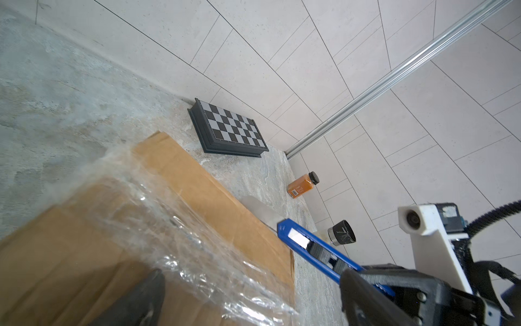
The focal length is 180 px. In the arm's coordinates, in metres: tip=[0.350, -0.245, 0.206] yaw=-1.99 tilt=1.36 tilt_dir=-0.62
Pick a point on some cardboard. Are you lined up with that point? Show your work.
Cardboard: at (67, 272)
Where the gripper would land, going straight down: below the picture
Gap right in the picture: about -0.070 m
Gap up in the picture: about -0.005 m (measured in the arm's xy plane; from this camera angle, the point appears above the landing spot)
Picture right, in the arm's axes = (cos(yaw), sin(yaw)) = (cos(-1.99), sin(-1.99)) = (-0.407, -0.913)
Picture up, in the arm's axes = (-sin(yaw), cos(yaw)) = (0.913, -0.407)
Move = gap right * picture right + gap up * picture up = -0.070 * (-0.407, -0.913) + (-0.005) * (0.913, -0.407) = (0.024, 0.066) m
New position = tip + move = (0.350, -0.245) + (0.024, 0.066) = (0.374, -0.179) m
Length of the move = sqrt(0.024^2 + 0.066^2) = 0.070 m
Lined up (within 0.02 m)? 0.070 >= 0.02, so no
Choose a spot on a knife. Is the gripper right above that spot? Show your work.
Knife: at (324, 257)
Where the gripper would land, going straight down: below the picture
Gap right in the picture: about 0.122 m
Gap up in the picture: about 0.051 m
Picture right, in the arm's axes = (cos(yaw), sin(yaw)) = (cos(-1.99), sin(-1.99)) = (-0.407, -0.913)
Picture up, in the arm's axes = (-sin(yaw), cos(yaw)) = (0.913, -0.407)
Move = gap right * picture right + gap up * picture up = 0.122 * (-0.407, -0.913) + 0.051 * (0.913, -0.407) = (-0.003, -0.132) m
New position = tip + move = (0.350, -0.245) + (-0.003, -0.132) = (0.347, -0.377) m
Length of the move = sqrt((-0.003)^2 + (-0.132)^2) = 0.132 m
Lined up (within 0.02 m)? 0.132 >= 0.02, so no
